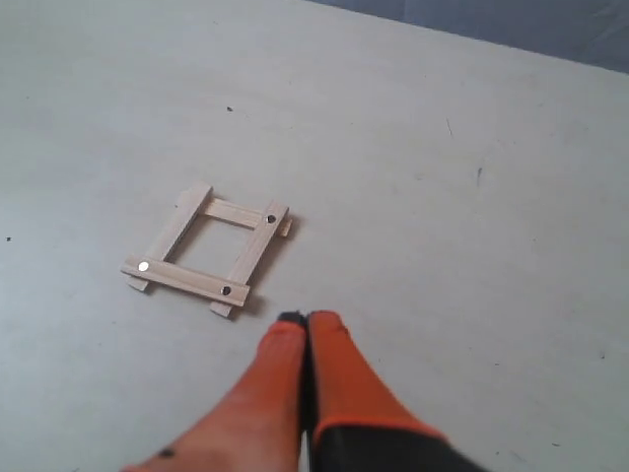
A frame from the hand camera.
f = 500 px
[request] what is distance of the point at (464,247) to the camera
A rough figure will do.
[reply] ~0.44 metres
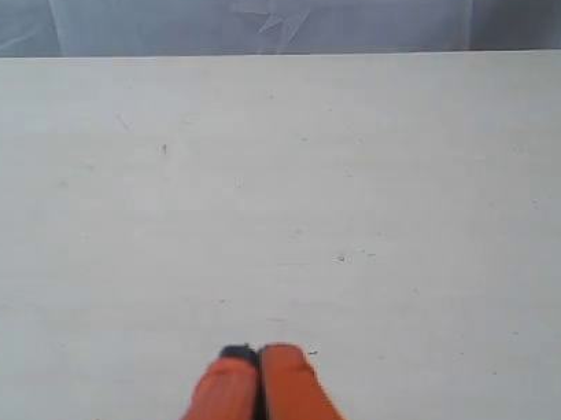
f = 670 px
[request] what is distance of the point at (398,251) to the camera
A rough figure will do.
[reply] ~0.42 metres
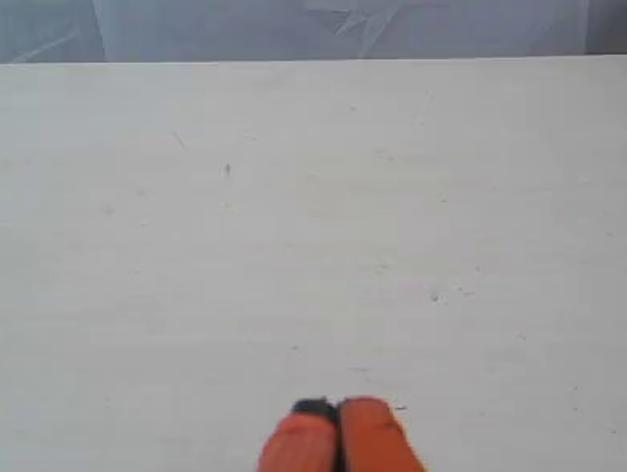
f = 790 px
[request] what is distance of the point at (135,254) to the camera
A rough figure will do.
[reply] ~0.45 metres
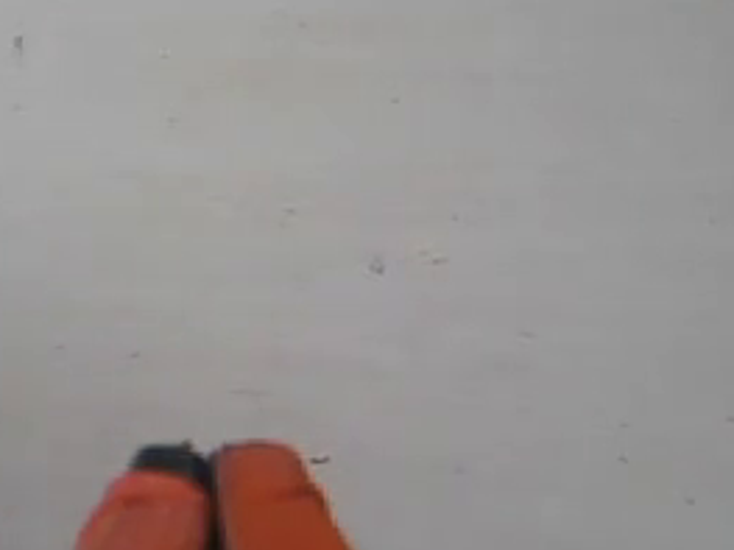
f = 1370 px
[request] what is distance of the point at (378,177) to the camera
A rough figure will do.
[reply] ~0.45 metres
